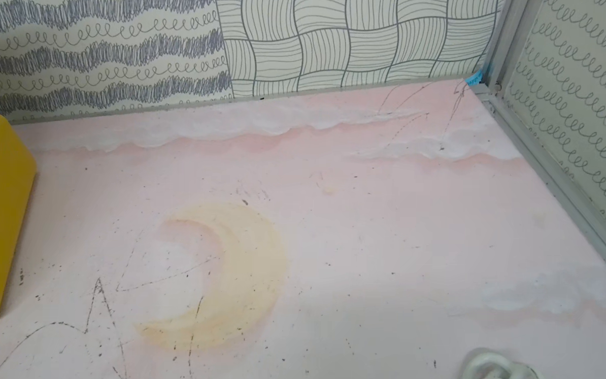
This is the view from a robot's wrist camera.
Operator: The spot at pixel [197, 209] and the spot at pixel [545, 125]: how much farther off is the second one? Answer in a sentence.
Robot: My estimate is 0.119 meters.
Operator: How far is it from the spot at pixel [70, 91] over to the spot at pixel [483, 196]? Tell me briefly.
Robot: Approximately 0.567 meters.
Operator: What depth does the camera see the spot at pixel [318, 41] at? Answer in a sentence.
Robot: It's roughly 0.497 meters from the lens.
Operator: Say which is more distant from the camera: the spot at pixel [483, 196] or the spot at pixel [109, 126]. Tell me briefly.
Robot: The spot at pixel [109, 126], by depth.
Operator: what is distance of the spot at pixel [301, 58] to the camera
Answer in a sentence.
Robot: The camera is 0.509 meters from the spot at pixel [301, 58].
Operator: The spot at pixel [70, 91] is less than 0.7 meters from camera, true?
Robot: yep
